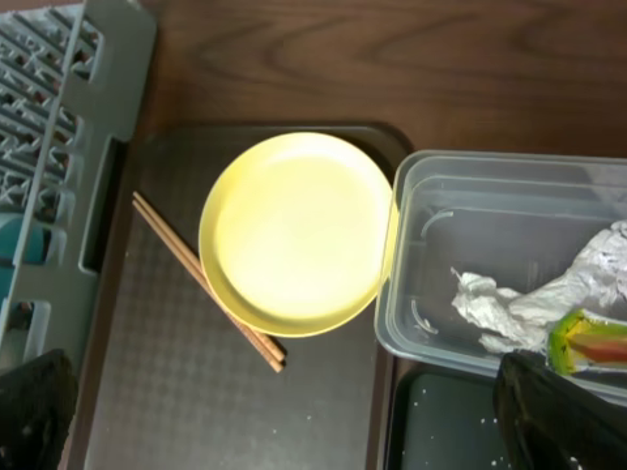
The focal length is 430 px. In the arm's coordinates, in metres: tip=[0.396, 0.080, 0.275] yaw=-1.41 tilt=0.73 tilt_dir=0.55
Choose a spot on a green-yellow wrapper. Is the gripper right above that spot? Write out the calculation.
Green-yellow wrapper: pixel (598, 344)
Going straight down, the gripper lands at: (388, 351)
Error right in the picture ≈ 0.140 m
Error up in the picture ≈ 0.008 m
Picture right, in the arm's axes = (cos(yaw), sin(yaw)) = (cos(-1.41), sin(-1.41)) = (0.160, -0.987)
Picture up, in the arm's axes = (-sin(yaw), cos(yaw)) = (0.987, 0.160)
Move = error right × picture right + error up × picture up = 0.140 × (0.160, -0.987) + 0.008 × (0.987, 0.160) = (0.030, -0.137) m
Target = tip + move = (0.396, 0.080) + (0.030, -0.137) = (0.426, -0.057) m
Length of the move = √(0.030² + (-0.137)²) = 0.140 m
Lined up (within 0.02 m)? 0.140 ≥ 0.02, so no
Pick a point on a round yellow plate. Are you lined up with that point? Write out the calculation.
Round yellow plate: pixel (293, 226)
Going straight down, the gripper lands at: (388, 351)
Error right in the picture ≈ -0.082 m
Error up in the picture ≈ 0.113 m
Picture right, in the arm's axes = (cos(yaw), sin(yaw)) = (cos(-1.41), sin(-1.41)) = (0.160, -0.987)
Picture up, in the arm's axes = (-sin(yaw), cos(yaw)) = (0.987, 0.160)
Move = error right × picture right + error up × picture up = -0.082 × (0.160, -0.987) + 0.113 × (0.987, 0.160) = (0.098, 0.099) m
Target = tip + move = (0.396, 0.080) + (0.098, 0.099) = (0.494, 0.179) m
Length of the move = √(0.098² + 0.099²) = 0.139 m
Lined up (within 0.02 m)? 0.139 ≥ 0.02, so no
